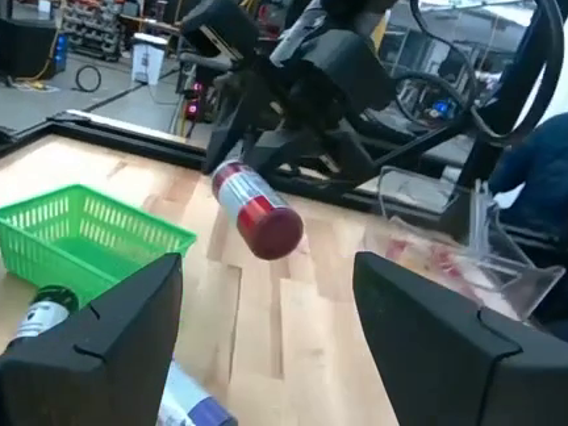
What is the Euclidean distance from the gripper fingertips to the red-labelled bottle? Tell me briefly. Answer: From the end effector fingertips to the red-labelled bottle it is 137mm.
